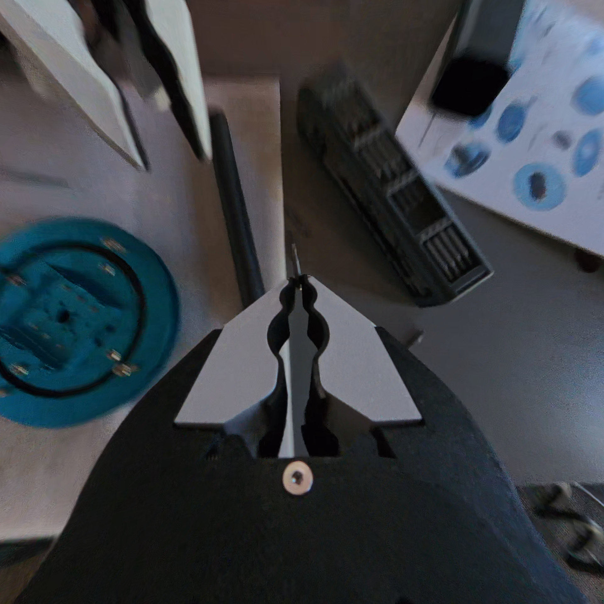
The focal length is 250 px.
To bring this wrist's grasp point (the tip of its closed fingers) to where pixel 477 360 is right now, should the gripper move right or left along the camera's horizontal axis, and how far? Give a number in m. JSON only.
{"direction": "right", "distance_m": 0.132}

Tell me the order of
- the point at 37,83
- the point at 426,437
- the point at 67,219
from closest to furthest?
1. the point at 426,437
2. the point at 37,83
3. the point at 67,219

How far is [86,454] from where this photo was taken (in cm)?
16.1

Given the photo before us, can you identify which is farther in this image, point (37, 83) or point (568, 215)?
point (568, 215)

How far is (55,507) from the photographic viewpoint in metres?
0.156

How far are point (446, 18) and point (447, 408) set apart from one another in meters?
0.330

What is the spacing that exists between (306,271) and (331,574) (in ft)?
0.538

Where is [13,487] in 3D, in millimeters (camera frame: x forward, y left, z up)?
(156, 178, -114)

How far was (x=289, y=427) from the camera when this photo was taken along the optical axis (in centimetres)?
17.2

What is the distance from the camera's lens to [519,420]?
18.3 centimetres

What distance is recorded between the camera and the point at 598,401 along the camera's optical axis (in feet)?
0.616

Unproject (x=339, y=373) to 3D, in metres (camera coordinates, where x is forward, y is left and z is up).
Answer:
(0.077, -0.012, -0.022)

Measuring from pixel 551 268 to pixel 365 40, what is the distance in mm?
244

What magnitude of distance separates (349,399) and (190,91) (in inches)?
5.85

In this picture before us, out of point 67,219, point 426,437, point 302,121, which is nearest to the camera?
point 426,437

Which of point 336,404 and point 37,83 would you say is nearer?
point 336,404

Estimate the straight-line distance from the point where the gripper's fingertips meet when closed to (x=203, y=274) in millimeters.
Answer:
76

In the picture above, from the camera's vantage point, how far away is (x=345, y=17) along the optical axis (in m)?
0.217

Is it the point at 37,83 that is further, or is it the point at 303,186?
the point at 303,186

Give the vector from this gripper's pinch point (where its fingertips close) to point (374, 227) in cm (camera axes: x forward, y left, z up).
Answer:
(2.7, -5.3, 4.0)

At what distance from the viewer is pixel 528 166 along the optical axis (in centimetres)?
20.4

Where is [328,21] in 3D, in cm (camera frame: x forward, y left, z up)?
(21.5, -2.2, 23.8)

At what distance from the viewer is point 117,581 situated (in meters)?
0.039

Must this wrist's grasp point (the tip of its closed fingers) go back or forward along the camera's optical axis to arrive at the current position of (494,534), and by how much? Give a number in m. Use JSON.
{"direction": "back", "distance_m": 0.110}

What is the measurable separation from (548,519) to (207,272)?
0.387 m

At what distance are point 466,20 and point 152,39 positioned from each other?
20.3 cm

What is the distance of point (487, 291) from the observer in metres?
0.195
